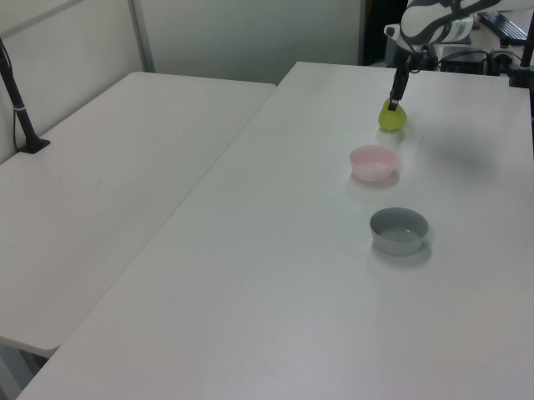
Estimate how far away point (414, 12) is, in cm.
113.7
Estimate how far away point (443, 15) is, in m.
1.088
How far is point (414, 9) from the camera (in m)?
1.138
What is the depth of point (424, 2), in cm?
112.4
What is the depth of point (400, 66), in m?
1.331
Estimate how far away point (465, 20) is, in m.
1.170
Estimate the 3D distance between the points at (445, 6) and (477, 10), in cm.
7.1
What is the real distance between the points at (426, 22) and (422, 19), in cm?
1.2
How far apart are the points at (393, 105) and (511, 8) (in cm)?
40.7
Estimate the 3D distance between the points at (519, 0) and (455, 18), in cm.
12.3
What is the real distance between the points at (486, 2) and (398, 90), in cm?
35.1
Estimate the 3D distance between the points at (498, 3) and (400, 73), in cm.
35.3
